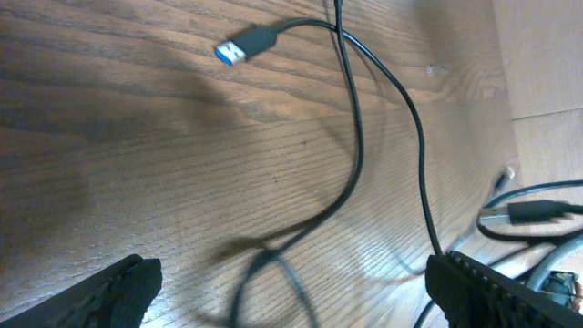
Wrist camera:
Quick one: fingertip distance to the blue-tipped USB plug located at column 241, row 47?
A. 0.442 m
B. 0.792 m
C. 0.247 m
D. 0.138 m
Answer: D.
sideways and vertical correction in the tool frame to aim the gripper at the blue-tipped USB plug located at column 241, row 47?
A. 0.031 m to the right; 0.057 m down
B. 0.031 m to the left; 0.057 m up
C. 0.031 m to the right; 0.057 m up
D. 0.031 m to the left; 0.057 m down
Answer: B.
